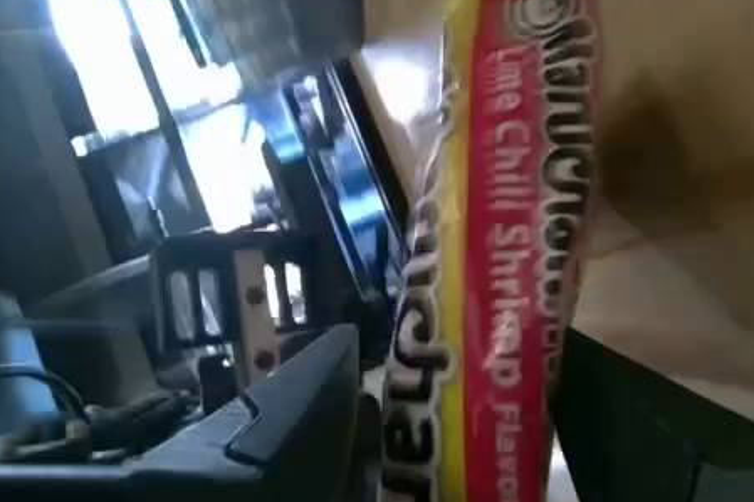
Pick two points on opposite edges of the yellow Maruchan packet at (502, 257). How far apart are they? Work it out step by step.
Real size ≈ 2.6 cm
Edge pixels: (409, 246), (576, 267)
Size in pixels = sqrt((576 - 409)^2 + (267 - 246)^2) = 168 px
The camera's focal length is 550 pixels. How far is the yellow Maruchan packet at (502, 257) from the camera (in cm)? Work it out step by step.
Depth = focal length * real size / size in pixels = 550 * 2.6 / 168 = 8.5 cm
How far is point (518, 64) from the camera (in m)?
0.085
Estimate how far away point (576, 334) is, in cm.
9.7
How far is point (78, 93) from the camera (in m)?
3.075
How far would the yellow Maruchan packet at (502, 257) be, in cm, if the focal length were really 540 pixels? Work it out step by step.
Depth = focal length * real size / size in pixels = 540 * 2.6 / 168 = 8.4 cm
